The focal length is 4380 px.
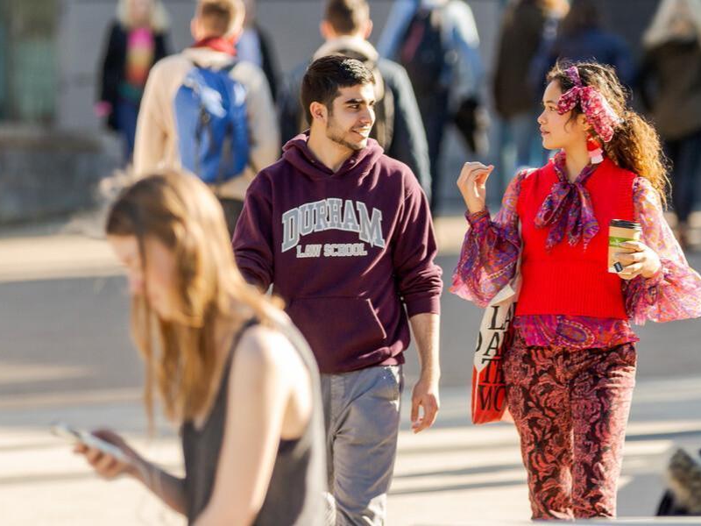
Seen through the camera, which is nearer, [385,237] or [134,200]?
[134,200]

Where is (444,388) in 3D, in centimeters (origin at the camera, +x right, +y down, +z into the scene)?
(44, 59, 2053)

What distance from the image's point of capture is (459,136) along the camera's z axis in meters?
40.6

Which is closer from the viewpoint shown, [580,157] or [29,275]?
[580,157]

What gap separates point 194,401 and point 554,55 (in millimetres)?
21074

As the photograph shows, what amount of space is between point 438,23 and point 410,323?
1355 centimetres

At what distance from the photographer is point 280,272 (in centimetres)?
1147

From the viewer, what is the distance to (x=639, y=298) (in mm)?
11828

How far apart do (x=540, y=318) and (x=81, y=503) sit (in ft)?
12.2

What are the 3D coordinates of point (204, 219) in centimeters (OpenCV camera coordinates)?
(-27, -8, 807)

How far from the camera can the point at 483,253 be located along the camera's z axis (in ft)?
39.2

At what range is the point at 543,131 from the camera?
11949mm

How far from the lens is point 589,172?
39.3 ft

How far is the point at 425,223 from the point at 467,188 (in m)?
0.15

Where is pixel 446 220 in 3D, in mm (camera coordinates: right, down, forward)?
(777, -344, 35532)

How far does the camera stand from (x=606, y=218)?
11840 mm

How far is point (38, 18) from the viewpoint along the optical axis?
42.0 metres

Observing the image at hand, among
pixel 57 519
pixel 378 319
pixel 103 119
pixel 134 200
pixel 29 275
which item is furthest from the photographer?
pixel 103 119

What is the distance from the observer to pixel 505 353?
12.1 metres

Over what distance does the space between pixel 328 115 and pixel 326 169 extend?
0.47ft

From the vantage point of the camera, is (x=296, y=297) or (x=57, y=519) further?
(x=57, y=519)

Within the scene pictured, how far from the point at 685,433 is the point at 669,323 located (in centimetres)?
703

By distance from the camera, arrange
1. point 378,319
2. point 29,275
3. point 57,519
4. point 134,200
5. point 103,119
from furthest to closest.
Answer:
1. point 103,119
2. point 29,275
3. point 57,519
4. point 378,319
5. point 134,200
